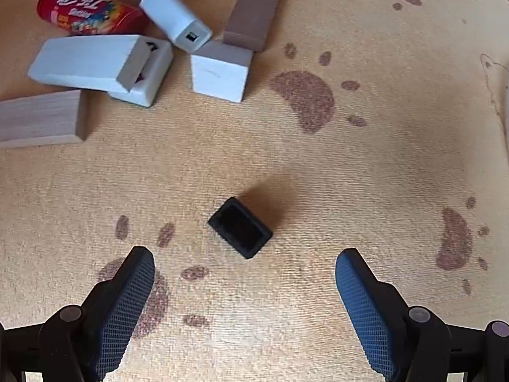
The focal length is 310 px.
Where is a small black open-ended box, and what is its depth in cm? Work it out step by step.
Position in the image: (232, 222)
Opposite edges: (219, 208), (261, 247)
Span in pixels = √((261 − 219)² + (247 − 208)²) = 57 px
Real span ≈ 2.8 cm
Depth = focal length × real span ÷ span in pixels = 310 × 2.8 ÷ 57 = 15.2 cm
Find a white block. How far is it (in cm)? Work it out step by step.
Position in the image: (221, 67)
Opposite edges: (191, 63), (246, 76)
Span in pixels = √((246 − 191)² + (76 − 63)²) = 57 px
Real span ≈ 3.0 cm
Depth = focal length × real span ÷ span in pixels = 310 × 3.0 ÷ 57 = 16.3 cm
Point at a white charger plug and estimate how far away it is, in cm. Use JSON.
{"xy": [160, 3], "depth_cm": 16.8}
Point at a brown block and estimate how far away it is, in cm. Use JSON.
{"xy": [246, 28], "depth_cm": 18.5}
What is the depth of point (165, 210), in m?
0.166
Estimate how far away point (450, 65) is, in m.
0.218
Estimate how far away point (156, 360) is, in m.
0.144
